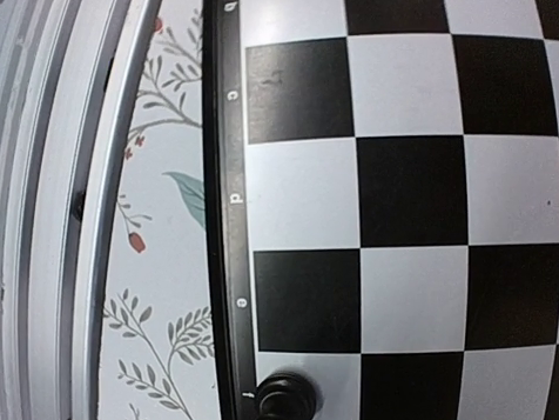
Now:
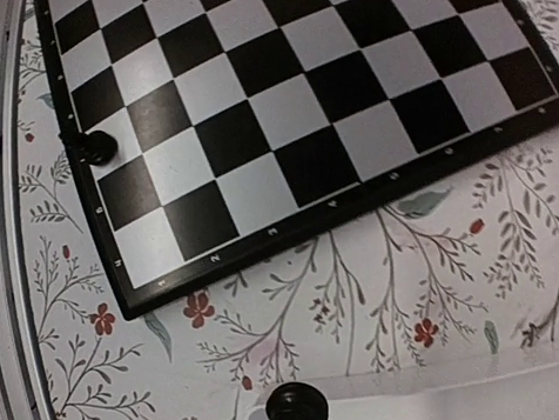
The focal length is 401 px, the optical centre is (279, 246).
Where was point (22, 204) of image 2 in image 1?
[106, 343]
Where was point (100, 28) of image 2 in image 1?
[354, 134]
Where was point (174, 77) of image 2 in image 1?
[466, 347]
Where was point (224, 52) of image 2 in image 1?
[555, 343]
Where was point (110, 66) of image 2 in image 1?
[357, 249]
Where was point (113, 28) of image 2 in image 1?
[384, 155]
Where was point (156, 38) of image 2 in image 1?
[467, 244]
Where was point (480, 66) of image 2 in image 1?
out of view
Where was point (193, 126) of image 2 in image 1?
out of view
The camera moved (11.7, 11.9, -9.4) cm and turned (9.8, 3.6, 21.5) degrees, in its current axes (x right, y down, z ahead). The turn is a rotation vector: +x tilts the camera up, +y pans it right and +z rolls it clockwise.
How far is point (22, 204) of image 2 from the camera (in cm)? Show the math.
Match in image 1: (106, 343)
Lens distortion: too large to triangulate
Estimated depth ≈ 23.2 cm
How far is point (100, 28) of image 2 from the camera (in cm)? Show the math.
Match in image 1: (354, 134)
Lens distortion: too large to triangulate
Estimated depth ≈ 20.8 cm
